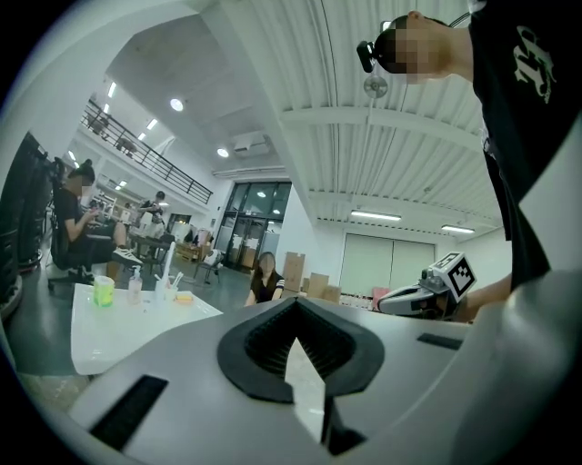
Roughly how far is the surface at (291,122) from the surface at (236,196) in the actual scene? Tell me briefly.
As the crow flies, the surface at (291,122) to the surface at (236,196) is 6.06 m.
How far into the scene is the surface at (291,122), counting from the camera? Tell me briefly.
The camera is separated from the surface at (291,122) by 1.40 m.
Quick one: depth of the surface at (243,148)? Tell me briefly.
The range from the camera to the surface at (243,148) is 4.73 m.
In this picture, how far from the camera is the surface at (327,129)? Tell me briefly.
Seen from the camera, the surface at (327,129) lies at a depth of 1.53 m.
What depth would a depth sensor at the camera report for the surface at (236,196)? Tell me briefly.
From where the picture was taken, the surface at (236,196) is about 6.72 m away.
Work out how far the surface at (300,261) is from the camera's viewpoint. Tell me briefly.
From the viewpoint of this photo, the surface at (300,261) is 4.56 m away.
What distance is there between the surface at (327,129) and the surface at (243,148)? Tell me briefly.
The 3D distance between the surface at (327,129) and the surface at (243,148) comes to 4.41 m.
